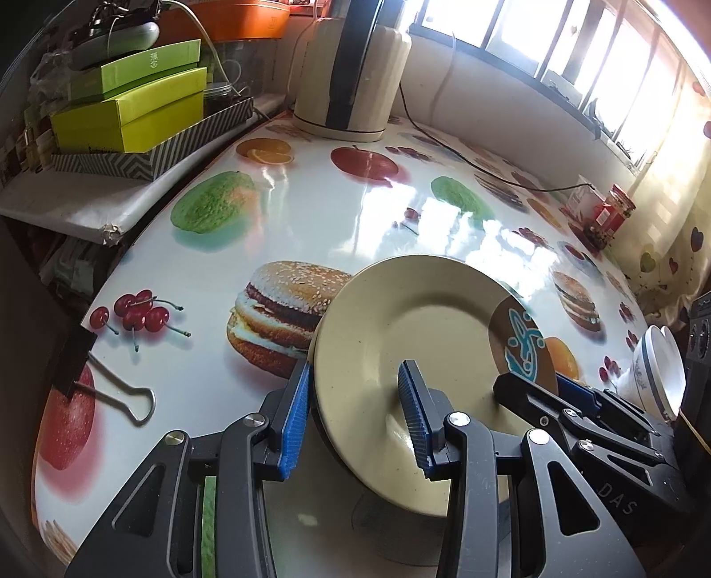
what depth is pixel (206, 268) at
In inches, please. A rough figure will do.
7 inches.
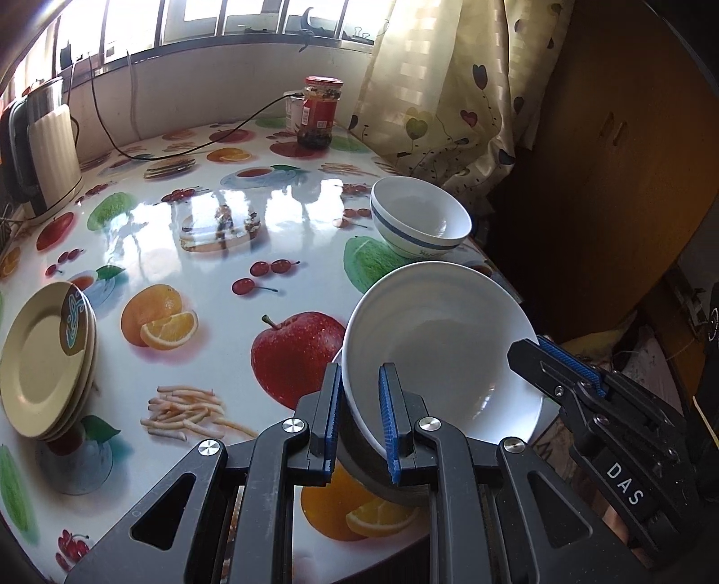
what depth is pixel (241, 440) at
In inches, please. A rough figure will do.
6 inches.
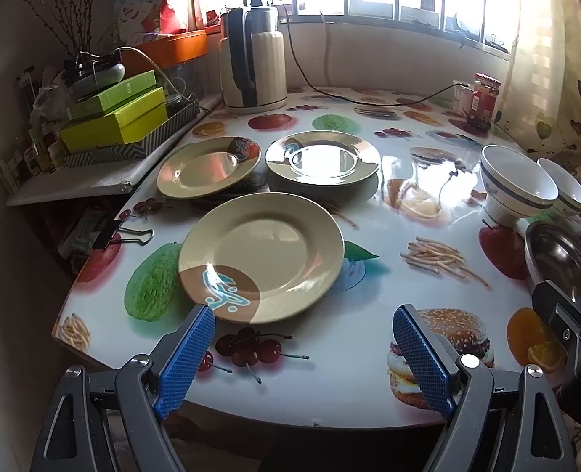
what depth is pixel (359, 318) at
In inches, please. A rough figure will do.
7 inches.
